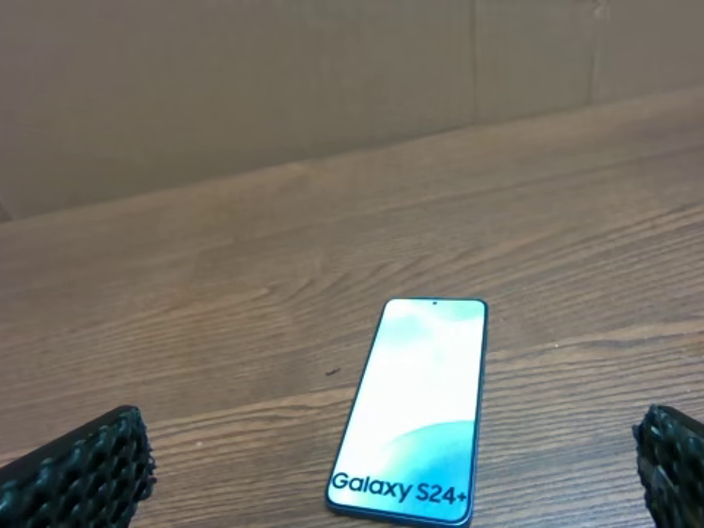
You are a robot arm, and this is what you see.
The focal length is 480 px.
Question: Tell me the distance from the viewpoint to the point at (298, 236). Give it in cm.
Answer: It's 47 cm away.

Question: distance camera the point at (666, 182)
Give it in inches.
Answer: That's 16 in.

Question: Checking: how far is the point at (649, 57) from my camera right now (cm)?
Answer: The camera is 57 cm from the point at (649, 57).

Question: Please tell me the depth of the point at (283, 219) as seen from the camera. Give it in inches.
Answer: The camera is 20 in from the point at (283, 219).

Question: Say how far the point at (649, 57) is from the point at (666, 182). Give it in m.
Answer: Approximately 0.25 m.

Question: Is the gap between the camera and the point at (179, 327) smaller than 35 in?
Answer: Yes

